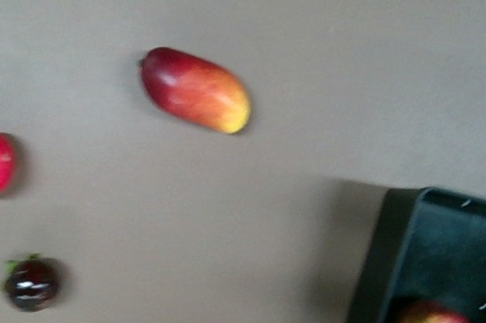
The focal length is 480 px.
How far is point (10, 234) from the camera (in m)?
0.560
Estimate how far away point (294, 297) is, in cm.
56.5
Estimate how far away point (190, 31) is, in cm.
51.3
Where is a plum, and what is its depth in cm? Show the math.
Position in the image: (31, 284)
Edges: (23, 311), (40, 258)
Size in pixels = √((40 − 23)² + (311 − 258)²) = 56 px
Real size ≈ 6.0 cm
Depth = focal length × real size ÷ size in pixels = 480 × 6.0 ÷ 56 = 51.4 cm
